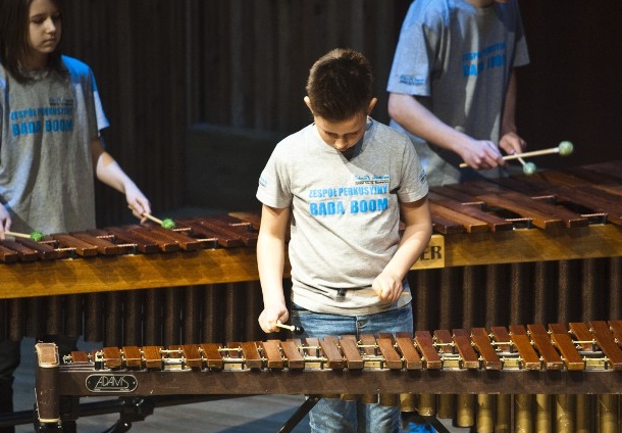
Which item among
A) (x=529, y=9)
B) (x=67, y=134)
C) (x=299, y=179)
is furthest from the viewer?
(x=529, y=9)

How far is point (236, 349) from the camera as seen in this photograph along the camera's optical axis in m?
7.77

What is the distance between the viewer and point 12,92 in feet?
31.8

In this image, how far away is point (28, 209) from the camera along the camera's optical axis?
9852mm

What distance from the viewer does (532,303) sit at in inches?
365

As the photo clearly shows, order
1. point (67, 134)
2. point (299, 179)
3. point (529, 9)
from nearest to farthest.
point (299, 179) < point (67, 134) < point (529, 9)

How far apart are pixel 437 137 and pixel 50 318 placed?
173 cm

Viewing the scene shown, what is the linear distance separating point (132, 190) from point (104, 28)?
25.1 feet

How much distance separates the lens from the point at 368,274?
26.6 ft

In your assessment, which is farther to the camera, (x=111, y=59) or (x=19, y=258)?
(x=111, y=59)

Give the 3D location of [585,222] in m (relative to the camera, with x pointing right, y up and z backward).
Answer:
(0.83, -0.02, -9.04)

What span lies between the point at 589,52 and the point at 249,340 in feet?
23.3

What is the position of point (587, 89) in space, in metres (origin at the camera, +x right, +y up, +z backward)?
(1.47, 0.67, -15.87)

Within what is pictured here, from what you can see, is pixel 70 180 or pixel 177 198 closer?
pixel 70 180

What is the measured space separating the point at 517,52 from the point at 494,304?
6.48ft

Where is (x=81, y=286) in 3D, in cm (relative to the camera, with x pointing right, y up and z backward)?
(-67, -20, -877)

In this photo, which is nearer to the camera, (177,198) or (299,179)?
(299,179)

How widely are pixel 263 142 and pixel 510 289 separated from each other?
29.7 feet

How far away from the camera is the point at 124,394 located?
7.58m

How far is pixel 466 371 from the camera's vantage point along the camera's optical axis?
7.67 metres

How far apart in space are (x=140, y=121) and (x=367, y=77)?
10160mm

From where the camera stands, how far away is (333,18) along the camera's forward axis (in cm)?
1752

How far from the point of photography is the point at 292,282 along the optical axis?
8.59 meters
